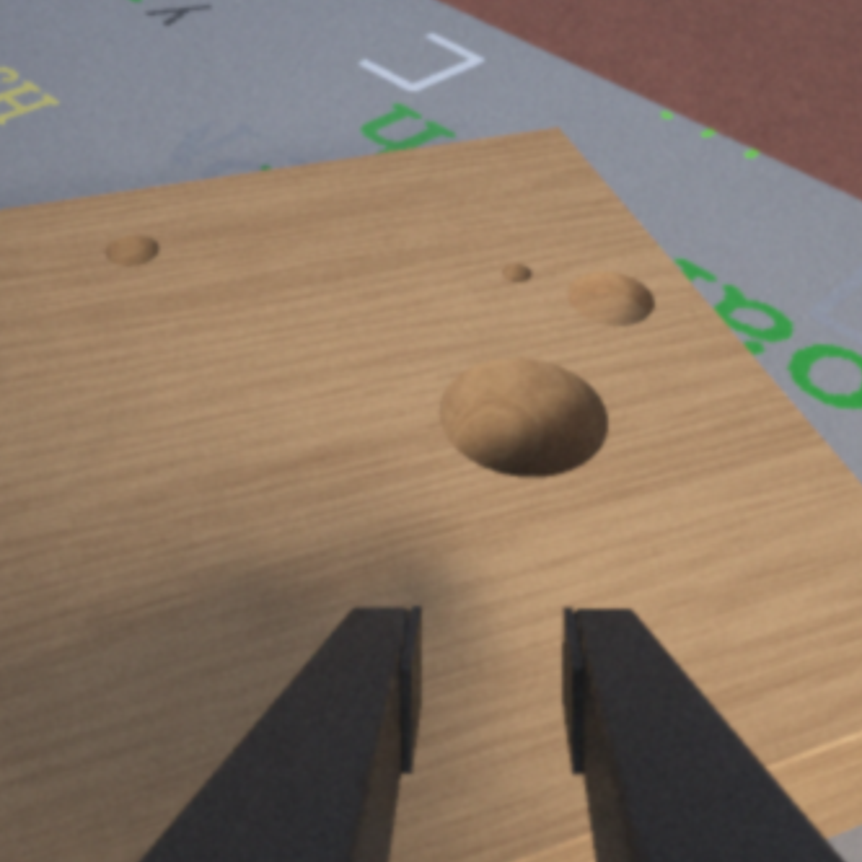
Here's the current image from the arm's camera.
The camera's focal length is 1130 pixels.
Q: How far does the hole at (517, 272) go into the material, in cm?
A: 0.4
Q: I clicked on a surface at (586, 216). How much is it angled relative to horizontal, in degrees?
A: 0
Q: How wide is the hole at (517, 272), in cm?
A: 0.6
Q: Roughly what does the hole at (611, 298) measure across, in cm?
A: 1.8
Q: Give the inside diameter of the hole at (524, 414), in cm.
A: 3.1
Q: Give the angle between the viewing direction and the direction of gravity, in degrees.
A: 45
